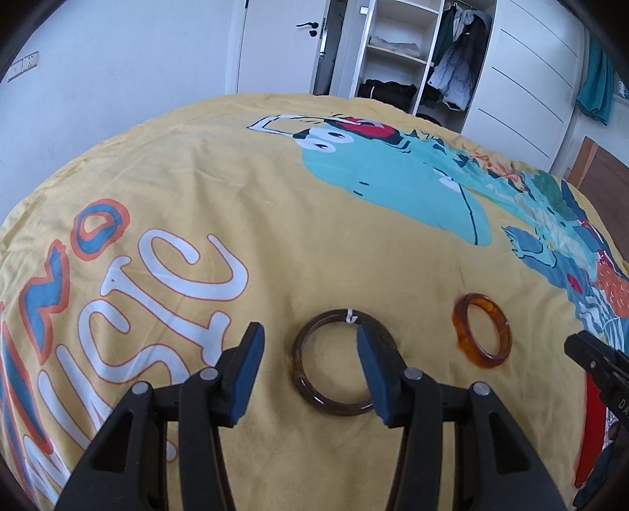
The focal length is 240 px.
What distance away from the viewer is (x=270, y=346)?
0.485 ft

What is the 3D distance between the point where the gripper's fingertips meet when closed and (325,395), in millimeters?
47

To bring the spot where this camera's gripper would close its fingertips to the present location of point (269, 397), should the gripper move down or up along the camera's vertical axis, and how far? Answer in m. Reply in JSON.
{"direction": "down", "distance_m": 0.043}

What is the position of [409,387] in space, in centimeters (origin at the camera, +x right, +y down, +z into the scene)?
(3.3, 4.1, 6.9)

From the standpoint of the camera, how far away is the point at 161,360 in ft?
0.402

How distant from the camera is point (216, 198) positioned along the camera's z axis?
9.05 inches

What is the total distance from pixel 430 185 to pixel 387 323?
0.287 meters

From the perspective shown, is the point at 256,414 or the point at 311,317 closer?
the point at 256,414

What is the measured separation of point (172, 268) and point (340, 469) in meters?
0.184

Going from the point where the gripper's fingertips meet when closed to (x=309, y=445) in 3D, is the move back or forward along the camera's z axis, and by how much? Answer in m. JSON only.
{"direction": "back", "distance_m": 0.021}

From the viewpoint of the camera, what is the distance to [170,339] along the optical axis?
134 millimetres

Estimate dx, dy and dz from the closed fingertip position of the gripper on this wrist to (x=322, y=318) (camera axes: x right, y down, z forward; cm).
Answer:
(0.8, 0.2, 3.5)

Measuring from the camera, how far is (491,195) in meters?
0.392

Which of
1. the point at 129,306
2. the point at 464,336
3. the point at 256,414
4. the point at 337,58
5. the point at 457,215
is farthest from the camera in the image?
the point at 337,58

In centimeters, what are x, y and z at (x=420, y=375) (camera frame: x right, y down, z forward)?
(3.8, 3.9, 7.3)

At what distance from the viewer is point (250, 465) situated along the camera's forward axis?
0.093 m

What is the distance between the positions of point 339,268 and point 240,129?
1.199ft

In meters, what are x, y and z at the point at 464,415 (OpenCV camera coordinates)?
(0.052, 0.051, 0.058)

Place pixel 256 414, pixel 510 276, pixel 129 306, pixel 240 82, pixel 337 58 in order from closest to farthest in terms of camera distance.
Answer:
pixel 256 414 → pixel 129 306 → pixel 510 276 → pixel 337 58 → pixel 240 82

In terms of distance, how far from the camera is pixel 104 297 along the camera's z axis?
0.135 metres

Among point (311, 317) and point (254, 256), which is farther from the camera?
point (254, 256)

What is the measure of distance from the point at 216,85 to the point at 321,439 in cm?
229.4

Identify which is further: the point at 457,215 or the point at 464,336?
the point at 457,215

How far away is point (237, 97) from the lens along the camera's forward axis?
0.668 metres

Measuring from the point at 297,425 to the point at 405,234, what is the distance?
0.682 ft

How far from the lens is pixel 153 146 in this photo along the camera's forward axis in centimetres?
32.2

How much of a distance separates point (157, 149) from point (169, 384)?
1.226 feet
